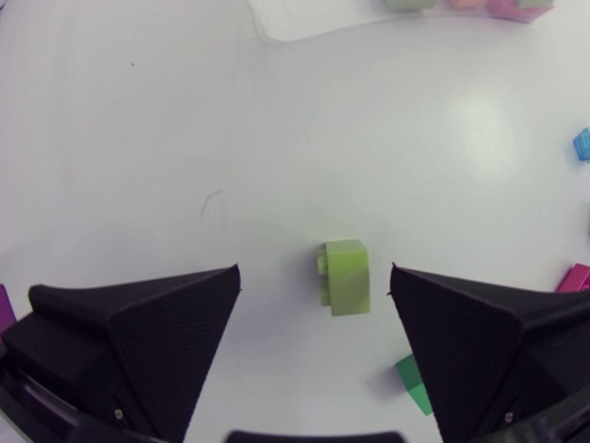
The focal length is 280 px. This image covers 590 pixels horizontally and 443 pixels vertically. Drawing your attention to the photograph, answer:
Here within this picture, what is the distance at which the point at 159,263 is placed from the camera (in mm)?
167

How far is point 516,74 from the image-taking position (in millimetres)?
132

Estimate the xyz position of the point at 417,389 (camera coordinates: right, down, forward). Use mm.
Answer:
(68, 99, 128)

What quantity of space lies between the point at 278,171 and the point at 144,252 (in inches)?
4.14

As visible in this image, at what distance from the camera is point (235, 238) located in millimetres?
160

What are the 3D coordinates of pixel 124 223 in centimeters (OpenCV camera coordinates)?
(-11.7, 0.3, 16.6)

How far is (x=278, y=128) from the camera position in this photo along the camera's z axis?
151 millimetres

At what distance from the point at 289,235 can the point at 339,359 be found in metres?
0.087

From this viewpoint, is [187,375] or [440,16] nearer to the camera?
[187,375]

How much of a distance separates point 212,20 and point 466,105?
0.178 meters

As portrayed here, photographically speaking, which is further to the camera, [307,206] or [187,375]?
[307,206]

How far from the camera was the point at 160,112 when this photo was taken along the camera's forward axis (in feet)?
0.513

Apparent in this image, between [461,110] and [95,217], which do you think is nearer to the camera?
[461,110]

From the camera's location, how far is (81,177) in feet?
0.549

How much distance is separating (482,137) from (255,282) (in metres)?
0.168

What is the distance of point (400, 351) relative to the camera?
0.159m

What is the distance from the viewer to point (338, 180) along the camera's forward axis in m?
0.151
